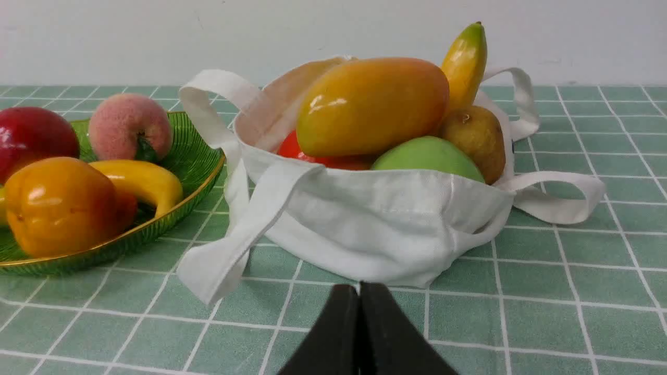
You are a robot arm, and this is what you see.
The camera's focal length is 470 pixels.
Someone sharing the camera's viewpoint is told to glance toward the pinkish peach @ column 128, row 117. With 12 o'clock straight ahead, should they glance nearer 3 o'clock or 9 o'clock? 9 o'clock
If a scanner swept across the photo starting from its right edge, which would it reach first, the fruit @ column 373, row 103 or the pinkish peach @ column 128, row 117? the fruit
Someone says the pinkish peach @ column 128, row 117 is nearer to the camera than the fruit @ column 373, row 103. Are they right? no
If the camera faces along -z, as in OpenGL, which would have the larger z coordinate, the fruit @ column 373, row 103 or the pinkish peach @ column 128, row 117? the fruit
